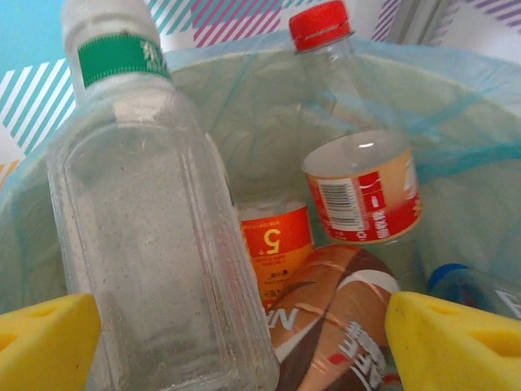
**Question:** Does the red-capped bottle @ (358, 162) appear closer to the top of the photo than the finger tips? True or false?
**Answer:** True.

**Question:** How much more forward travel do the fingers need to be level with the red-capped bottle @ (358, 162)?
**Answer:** About 105 mm.

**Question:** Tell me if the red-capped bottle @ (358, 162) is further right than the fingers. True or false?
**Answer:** true

